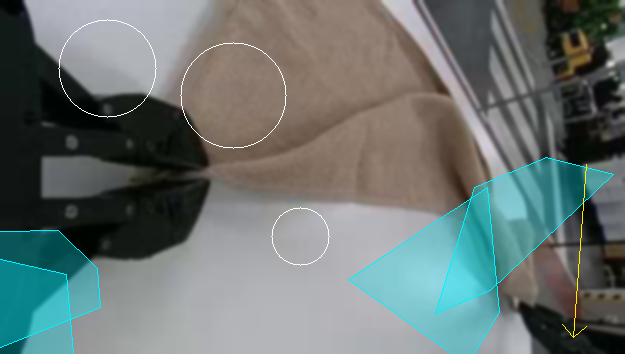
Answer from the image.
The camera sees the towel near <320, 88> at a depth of 11.9 in.
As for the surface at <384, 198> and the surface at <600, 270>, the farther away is the surface at <600, 270>.
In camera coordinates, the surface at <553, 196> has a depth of 200.5 in.
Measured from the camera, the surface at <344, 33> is 13.6 in away.
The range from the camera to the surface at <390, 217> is 13.9 in.
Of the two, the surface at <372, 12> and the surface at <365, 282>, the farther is the surface at <372, 12>.
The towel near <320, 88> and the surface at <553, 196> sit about 241.5 in from each other.
